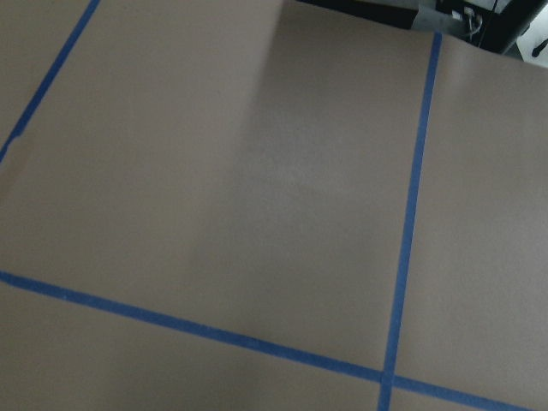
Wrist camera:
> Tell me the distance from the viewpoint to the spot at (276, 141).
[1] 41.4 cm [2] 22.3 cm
[1] 41.4 cm
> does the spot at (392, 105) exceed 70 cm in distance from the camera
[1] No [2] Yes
[1] No
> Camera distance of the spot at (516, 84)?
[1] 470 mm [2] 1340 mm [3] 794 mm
[1] 470 mm
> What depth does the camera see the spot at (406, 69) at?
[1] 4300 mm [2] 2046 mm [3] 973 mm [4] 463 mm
[4] 463 mm
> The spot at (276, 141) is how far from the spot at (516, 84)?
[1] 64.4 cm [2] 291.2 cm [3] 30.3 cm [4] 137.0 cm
[3] 30.3 cm
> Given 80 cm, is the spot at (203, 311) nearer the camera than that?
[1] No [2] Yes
[2] Yes
